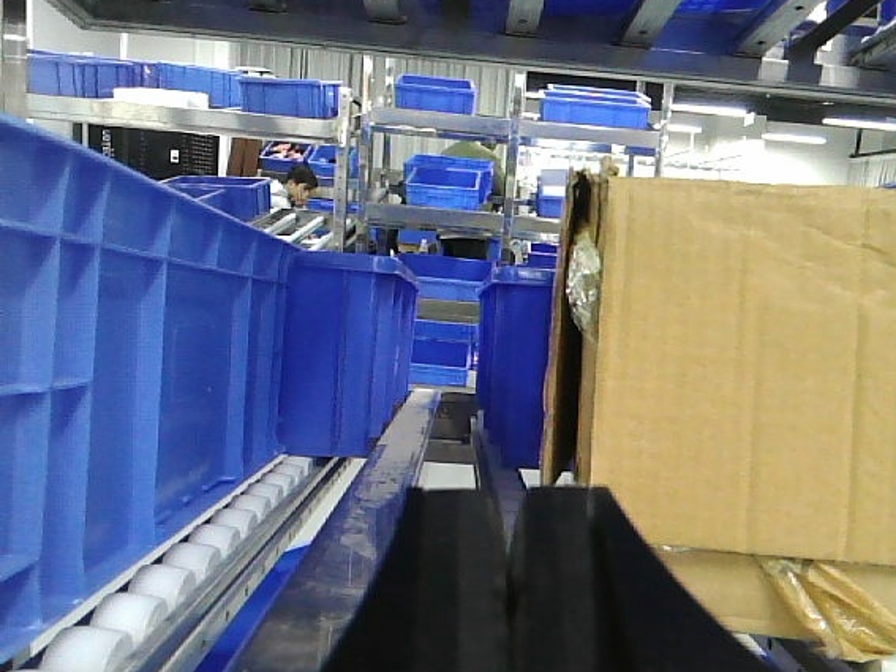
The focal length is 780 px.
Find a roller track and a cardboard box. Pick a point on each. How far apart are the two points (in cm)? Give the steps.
Roller track: pixel (144, 596), depth: about 33.8 cm
Cardboard box: pixel (790, 375), depth: about 34.2 cm
Offset across the image: about 29.4 cm
Depth offset = 34.2 - 33.8 = 0.4 cm
Straight-line distance = sqrt(offset across the image^2 + depth offset^2) = sqrt(29.4^2 + 0.4^2) = 29.4 cm
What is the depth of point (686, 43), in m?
0.976
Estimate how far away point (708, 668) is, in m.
0.070
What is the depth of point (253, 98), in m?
2.340
